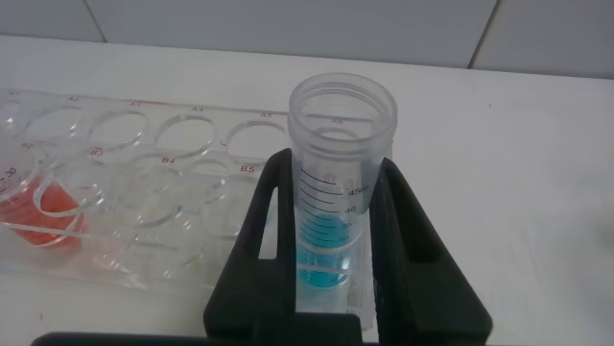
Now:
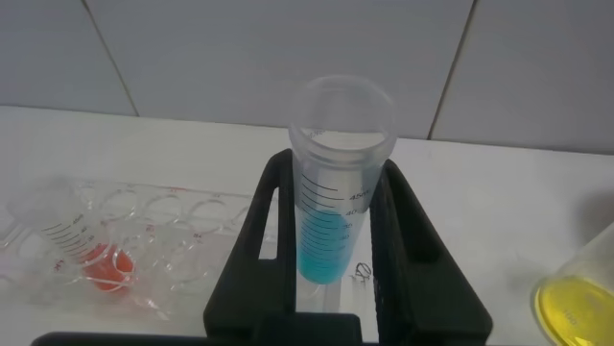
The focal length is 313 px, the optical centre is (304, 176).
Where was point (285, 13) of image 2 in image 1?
out of view
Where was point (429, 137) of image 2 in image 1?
[470, 66]
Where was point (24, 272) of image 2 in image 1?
out of view
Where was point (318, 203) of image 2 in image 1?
moved
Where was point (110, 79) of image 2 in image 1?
out of view
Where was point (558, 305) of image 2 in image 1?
out of view
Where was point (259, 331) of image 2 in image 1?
on the gripper
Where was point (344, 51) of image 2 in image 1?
out of view
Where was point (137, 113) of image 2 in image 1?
[103, 33]
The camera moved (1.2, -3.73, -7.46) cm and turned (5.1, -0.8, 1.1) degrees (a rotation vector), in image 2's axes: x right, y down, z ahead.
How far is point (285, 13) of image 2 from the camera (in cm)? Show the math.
Same point in image 1: out of view, so can't triangulate
Depth ≈ 31.4 cm
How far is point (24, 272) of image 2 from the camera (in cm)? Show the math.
Same point in image 1: out of view, so can't triangulate
Depth ≈ 28.3 cm
